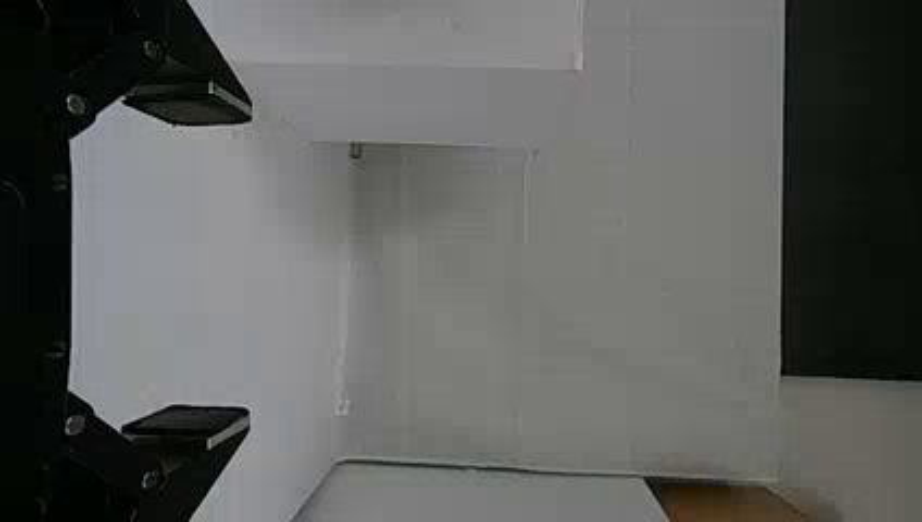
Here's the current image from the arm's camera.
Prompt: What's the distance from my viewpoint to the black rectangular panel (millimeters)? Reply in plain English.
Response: 1090 mm from the camera.

